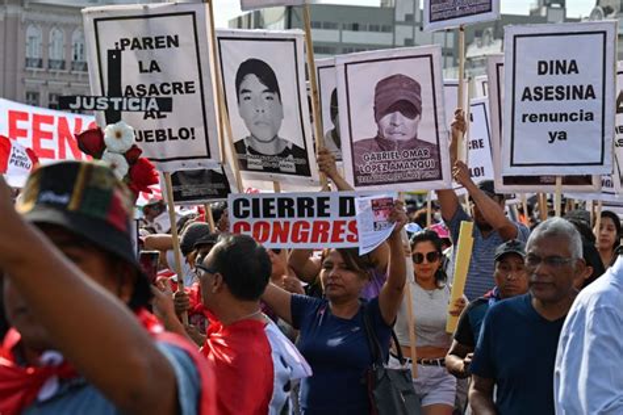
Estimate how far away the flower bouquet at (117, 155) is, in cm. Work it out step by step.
Edge pixels: (82, 131), (151, 193)
Real size ≈ 33.7 cm
Apparent size = √((151 − 82)² + (193 − 131)²) = 93 px
Focal length ≈ 1430 px
Distance from the camera = focal length × real size ÷ apparent size = 1430 × 33.7 ÷ 93 = 518.2 cm
